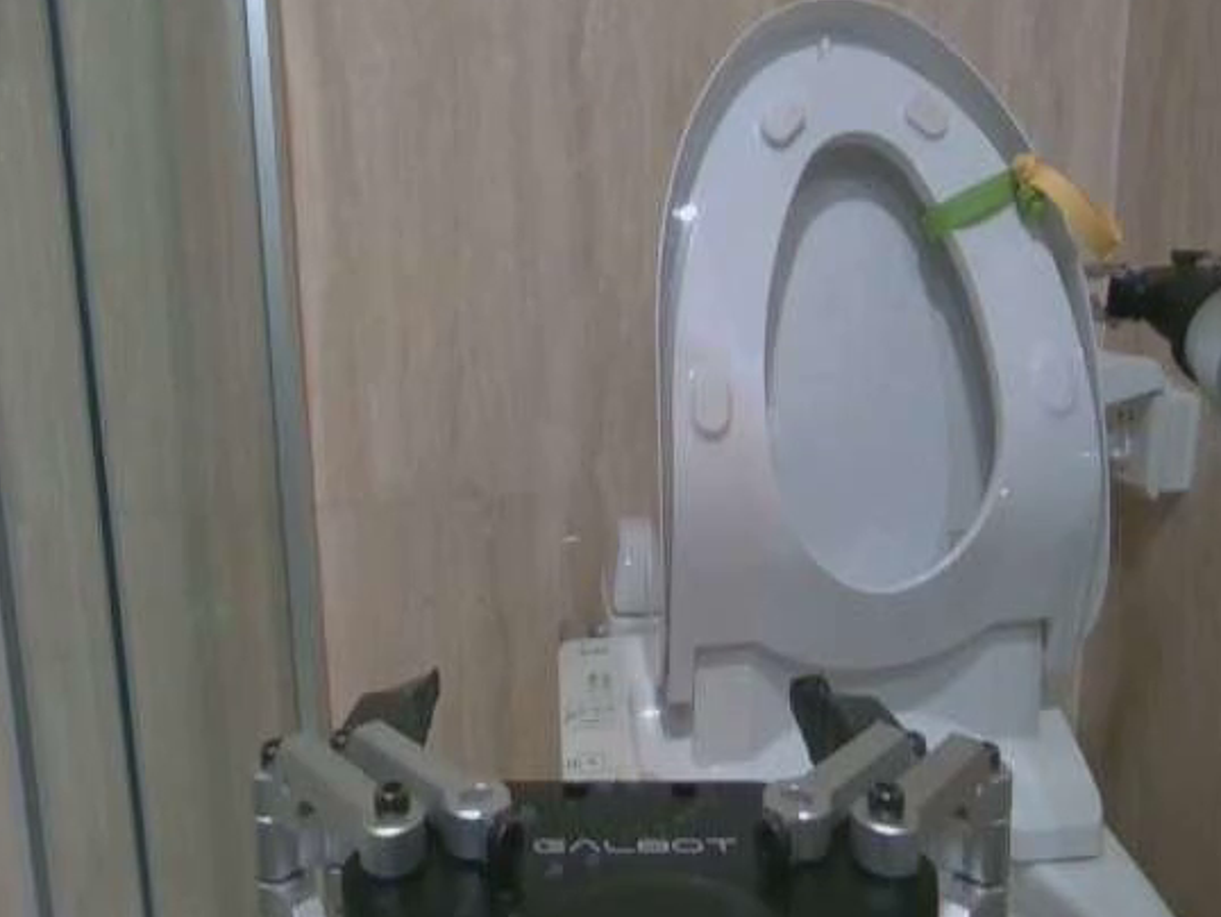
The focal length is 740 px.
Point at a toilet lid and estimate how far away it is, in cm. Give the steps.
Location: (881, 409)
Endpoints: (659, 354), (1093, 343)
Size in pixels = √((1093 − 659)² + (354 − 343)²) = 434 px
Actual size ≈ 36.0 cm
Depth = focal length × actual size ÷ size in pixels = 740 × 36.0 ÷ 434 = 61.4 cm
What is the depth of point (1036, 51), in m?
0.913
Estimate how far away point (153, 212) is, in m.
0.654
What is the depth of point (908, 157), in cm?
62.5
